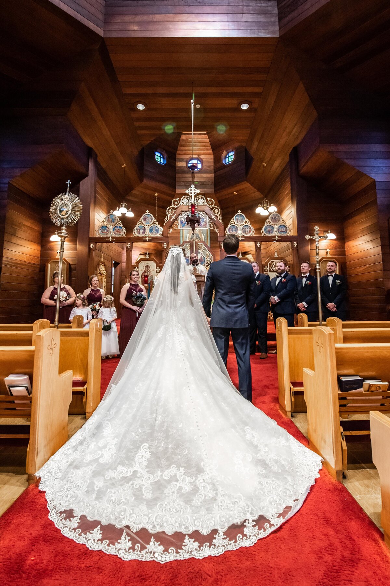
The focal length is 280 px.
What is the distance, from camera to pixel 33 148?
638 cm

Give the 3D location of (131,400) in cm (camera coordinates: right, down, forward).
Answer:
(-43, 73, 189)

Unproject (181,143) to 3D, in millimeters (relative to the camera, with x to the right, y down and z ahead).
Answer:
(-581, -6581, 12234)

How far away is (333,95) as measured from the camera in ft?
20.7

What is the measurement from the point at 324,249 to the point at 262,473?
285 inches

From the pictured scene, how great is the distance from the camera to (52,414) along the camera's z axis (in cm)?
191

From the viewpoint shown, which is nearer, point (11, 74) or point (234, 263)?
point (234, 263)

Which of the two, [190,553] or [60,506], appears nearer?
[190,553]

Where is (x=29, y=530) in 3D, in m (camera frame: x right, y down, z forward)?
(-0.79, 1.12, 1.31)

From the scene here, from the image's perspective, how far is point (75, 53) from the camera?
229 inches

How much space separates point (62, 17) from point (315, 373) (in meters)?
7.14

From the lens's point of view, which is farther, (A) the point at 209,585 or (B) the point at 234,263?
(B) the point at 234,263

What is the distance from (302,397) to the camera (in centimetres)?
277

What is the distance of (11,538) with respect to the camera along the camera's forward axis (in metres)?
1.27

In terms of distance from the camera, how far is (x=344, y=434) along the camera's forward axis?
1.79 metres

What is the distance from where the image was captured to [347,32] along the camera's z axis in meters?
5.12

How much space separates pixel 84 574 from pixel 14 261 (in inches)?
276

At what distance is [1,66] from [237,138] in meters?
6.32

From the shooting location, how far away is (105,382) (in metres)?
3.59

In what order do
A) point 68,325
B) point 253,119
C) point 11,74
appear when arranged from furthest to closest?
point 253,119
point 11,74
point 68,325

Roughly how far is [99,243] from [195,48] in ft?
16.7

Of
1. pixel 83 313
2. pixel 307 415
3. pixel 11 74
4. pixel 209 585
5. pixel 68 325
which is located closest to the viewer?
pixel 209 585

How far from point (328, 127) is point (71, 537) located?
799cm
